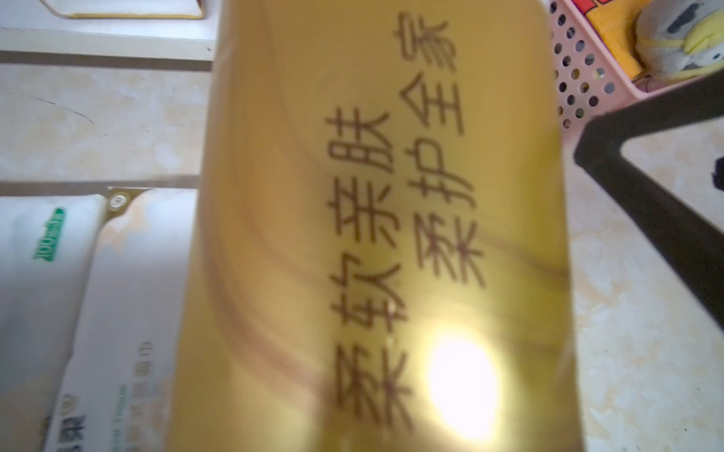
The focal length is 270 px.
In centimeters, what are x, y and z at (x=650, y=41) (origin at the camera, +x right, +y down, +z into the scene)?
(24.9, -14.9, 21.6)

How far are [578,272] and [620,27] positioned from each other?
21.6 centimetres

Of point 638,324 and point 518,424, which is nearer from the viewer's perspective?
point 518,424

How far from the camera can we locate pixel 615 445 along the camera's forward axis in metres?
0.200

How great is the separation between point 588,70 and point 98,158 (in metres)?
0.415

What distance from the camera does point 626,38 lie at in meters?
0.233

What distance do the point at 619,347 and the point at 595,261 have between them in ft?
0.230

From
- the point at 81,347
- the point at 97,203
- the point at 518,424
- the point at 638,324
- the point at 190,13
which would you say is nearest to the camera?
the point at 518,424

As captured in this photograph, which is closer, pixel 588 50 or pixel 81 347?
pixel 81 347

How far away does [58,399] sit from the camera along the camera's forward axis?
0.127 meters

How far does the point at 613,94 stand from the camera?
214mm

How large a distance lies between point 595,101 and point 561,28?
71mm

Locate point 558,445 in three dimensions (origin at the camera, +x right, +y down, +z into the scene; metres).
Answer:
(0.101, 0.106, 0.135)

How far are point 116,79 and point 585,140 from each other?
338 mm

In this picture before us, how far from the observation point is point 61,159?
211mm

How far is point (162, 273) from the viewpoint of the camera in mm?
144

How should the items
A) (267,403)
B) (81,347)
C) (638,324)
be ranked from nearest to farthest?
1. (267,403)
2. (81,347)
3. (638,324)

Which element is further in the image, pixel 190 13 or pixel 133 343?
pixel 190 13

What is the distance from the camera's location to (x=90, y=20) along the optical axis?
0.563 feet

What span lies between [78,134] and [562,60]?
0.424 meters

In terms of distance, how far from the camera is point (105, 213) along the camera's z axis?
0.501ft

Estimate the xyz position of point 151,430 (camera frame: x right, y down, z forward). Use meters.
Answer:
(-0.094, 0.085, 0.124)

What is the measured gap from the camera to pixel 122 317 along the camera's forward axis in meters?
0.136
